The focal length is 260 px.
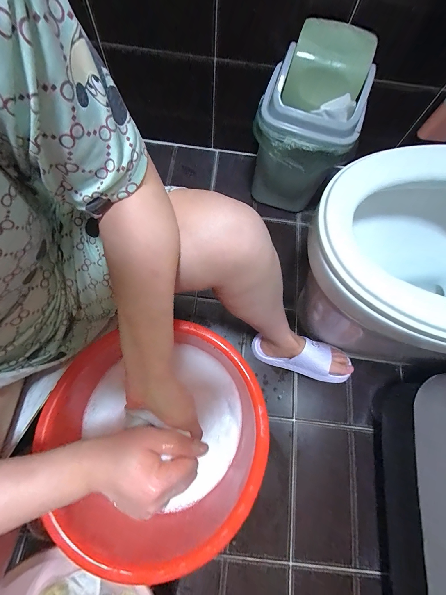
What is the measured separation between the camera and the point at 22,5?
15.1 centimetres

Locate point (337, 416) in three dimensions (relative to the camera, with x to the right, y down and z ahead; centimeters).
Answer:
(32.0, 33.4, 71.9)

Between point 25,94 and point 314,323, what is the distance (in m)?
0.70

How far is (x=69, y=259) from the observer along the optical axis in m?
0.38

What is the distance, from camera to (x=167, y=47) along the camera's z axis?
75.2 cm

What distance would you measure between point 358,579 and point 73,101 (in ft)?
3.19

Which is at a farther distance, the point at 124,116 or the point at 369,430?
the point at 369,430

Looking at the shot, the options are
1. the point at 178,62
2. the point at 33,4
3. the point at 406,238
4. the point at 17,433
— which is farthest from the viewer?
the point at 178,62

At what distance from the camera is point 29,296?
357 millimetres

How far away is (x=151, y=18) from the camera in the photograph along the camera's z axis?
71.9 cm

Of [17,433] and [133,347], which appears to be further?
[17,433]

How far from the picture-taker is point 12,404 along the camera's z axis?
40.7 centimetres

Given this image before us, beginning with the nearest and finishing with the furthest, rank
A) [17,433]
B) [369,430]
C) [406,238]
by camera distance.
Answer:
[17,433]
[406,238]
[369,430]

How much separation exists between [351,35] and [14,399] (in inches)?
38.15

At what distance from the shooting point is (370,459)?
2.180 feet

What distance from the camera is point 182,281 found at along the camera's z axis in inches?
14.07

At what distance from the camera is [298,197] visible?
0.88 m

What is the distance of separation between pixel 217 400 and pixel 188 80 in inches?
36.22

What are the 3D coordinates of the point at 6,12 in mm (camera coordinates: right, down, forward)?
(-123, -161, 146)

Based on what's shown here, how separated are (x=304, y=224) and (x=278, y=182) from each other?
0.18m

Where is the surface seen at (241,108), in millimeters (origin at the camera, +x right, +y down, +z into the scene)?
(57, -600, 831)

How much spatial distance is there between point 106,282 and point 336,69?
66.4 cm

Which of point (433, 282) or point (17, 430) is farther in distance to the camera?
point (433, 282)
